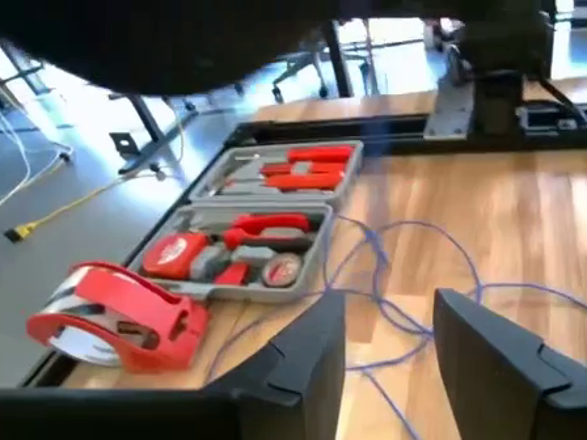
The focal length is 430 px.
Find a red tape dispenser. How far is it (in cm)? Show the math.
Pixel: (113, 321)
Edge pixels: (54, 293), (193, 355)
Apparent span = √((193 - 54)² + (355 - 293)²) = 152 px
Actual span ≈ 12.3 cm
Depth = focal length × actual span / apparent span = 430 × 12.3 / 152 = 34.8 cm
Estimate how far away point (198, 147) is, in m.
2.842
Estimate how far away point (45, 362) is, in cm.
38.7
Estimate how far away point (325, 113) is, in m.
0.676
